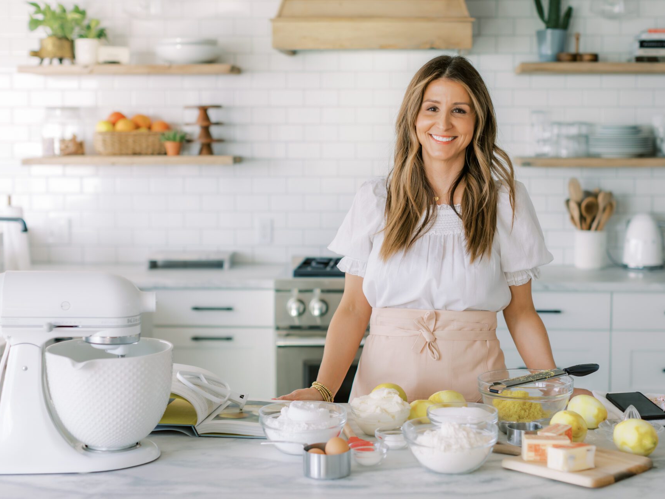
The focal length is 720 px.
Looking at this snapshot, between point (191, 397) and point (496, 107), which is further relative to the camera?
point (496, 107)

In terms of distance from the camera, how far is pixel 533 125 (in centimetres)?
398

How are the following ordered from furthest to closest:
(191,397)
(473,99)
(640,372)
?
1. (640,372)
2. (473,99)
3. (191,397)

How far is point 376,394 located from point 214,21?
3.05 meters

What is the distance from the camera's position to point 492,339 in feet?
6.91

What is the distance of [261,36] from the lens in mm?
4035

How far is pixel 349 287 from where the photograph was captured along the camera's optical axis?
2.21m

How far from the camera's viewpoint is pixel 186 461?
1.40 meters

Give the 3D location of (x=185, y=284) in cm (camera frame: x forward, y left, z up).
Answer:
(351, 71, -17)

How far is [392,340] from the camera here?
2.11m

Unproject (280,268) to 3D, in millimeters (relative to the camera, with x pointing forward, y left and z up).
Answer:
(3928, 282, -105)

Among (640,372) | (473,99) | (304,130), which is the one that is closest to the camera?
(473,99)

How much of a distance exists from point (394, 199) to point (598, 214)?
2119 millimetres

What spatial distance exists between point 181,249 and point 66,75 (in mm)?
1147

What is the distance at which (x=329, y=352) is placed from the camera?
207 centimetres

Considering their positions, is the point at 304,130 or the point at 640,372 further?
the point at 304,130

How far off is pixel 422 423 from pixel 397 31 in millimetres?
2513

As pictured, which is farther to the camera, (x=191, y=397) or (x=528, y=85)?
(x=528, y=85)

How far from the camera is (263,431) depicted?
59.8 inches

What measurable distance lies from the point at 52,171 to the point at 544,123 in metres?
2.78

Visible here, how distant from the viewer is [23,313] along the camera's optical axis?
53.0 inches

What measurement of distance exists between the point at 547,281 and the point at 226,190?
1843 millimetres

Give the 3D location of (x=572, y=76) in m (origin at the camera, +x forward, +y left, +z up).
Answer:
(3.95, -1.32, 0.95)
